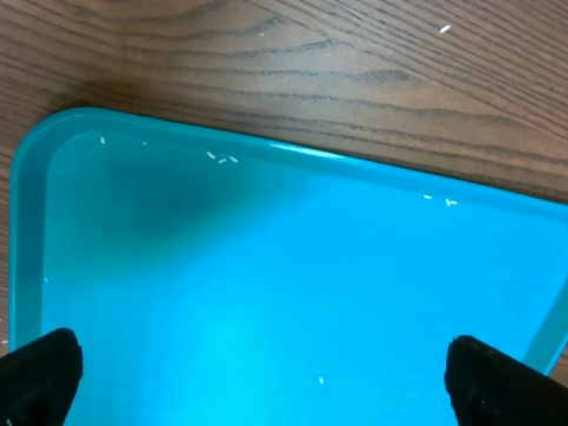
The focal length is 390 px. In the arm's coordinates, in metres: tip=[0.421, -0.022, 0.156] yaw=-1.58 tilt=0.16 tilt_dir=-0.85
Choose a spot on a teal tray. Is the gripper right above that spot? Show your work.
Teal tray: pixel (268, 279)
Going straight down, the gripper lands at: (233, 181)
Offset right in the image ≈ 0.024 m
Offset up in the image ≈ -0.072 m
Image right, in the arm's axes = (cos(yaw), sin(yaw)) = (cos(-1.58), sin(-1.58)) = (-0.009, -1.000)
Image up, in the arm's axes = (-sin(yaw), cos(yaw)) = (1.000, -0.009)
Move = offset right × image right + offset up × image up = 0.024 × (-0.009, -1.000) + (-0.072) × (1.000, -0.009) = (-0.072, -0.023) m
New position = tip + move = (0.421, -0.022) + (-0.072, -0.023) = (0.349, -0.045) m
Distance to move = √((-0.072)² + (-0.023)²) = 0.076 m
Lined up (within 0.02 m)? 0.076 ≥ 0.02, so no
